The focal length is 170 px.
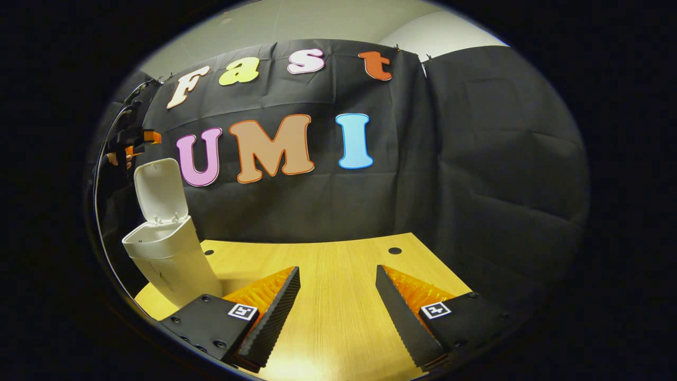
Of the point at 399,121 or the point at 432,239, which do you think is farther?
the point at 432,239

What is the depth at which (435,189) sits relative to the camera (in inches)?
29.54

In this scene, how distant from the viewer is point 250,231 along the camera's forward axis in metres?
0.715

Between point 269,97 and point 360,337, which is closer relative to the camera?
point 360,337

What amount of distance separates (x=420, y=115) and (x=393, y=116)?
156 mm

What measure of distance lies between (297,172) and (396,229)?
53.4 centimetres

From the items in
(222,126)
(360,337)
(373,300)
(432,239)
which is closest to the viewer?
(360,337)

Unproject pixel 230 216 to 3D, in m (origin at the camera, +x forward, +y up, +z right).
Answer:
(0.687, -0.048, -0.463)

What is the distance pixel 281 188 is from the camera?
0.681 meters

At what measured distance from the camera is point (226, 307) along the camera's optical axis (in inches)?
2.53

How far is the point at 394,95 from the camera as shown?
2.066 ft

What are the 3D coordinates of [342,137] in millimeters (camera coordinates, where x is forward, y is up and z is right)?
(659, 319, 38)

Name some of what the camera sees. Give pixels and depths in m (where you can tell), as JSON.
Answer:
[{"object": "wooden table", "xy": [338, 317], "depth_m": 0.313}, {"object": "bin", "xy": [169, 262]}]

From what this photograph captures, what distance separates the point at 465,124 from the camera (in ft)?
1.689

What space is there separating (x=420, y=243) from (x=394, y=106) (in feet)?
2.240

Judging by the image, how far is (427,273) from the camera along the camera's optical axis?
16.72 inches

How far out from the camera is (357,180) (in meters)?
0.704

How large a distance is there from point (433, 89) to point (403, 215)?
787mm
